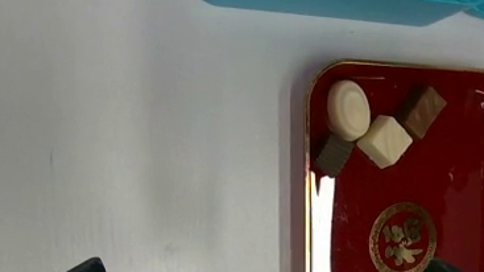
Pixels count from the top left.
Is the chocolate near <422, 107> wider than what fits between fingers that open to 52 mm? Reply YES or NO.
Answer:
NO
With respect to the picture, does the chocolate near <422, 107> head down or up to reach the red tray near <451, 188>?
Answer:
down
